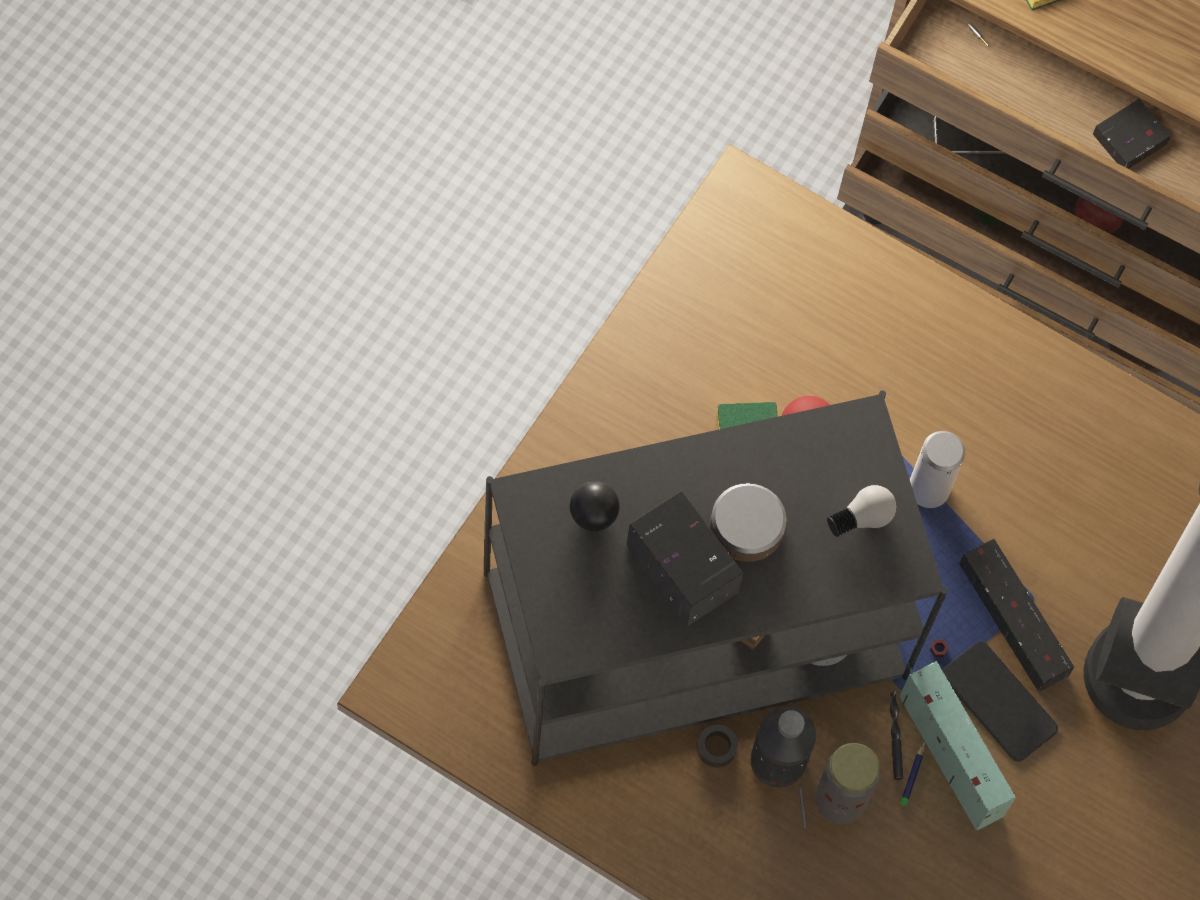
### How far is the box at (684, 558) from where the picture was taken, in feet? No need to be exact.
About 11 ft.

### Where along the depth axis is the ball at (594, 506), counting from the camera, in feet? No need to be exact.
About 11 ft.

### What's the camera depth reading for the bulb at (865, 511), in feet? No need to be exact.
About 11 ft.

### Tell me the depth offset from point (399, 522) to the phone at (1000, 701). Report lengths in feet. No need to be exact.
About -3 ft.

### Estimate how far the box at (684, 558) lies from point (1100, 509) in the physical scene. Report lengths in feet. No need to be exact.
About 2 ft.

